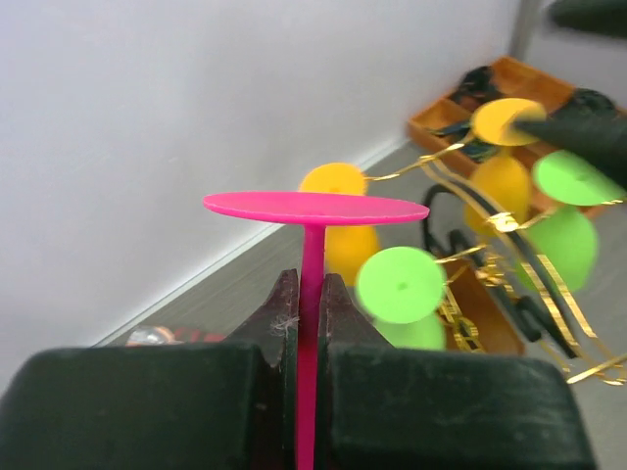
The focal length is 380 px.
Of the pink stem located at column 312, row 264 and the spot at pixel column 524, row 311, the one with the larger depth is the spot at pixel column 524, row 311.
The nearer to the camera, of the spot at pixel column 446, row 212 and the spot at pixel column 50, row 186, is the spot at pixel column 50, row 186.
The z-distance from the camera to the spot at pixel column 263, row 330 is three inches.
